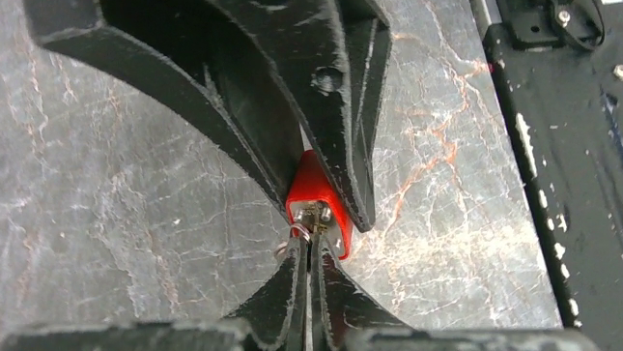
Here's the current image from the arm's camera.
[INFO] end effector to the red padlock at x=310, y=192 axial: 1.2 centimeters.
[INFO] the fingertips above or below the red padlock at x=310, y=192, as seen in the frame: Below.
